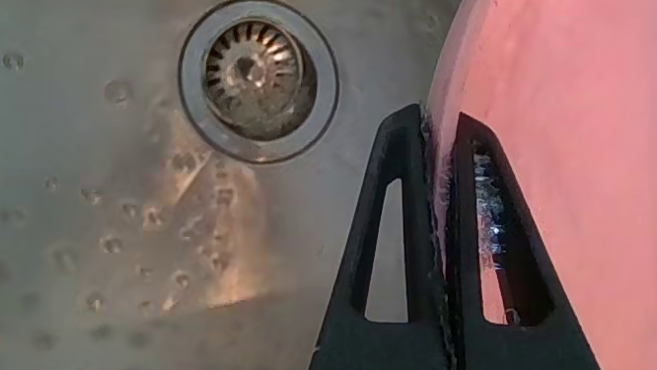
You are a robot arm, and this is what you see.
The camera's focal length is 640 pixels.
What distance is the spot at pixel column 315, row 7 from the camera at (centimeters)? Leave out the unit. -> 45.5
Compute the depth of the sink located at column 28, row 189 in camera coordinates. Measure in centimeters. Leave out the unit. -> 37.8
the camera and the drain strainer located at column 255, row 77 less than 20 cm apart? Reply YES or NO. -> NO
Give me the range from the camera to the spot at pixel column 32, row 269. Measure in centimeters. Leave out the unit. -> 37.9
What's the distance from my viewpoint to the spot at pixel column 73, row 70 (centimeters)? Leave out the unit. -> 38.8
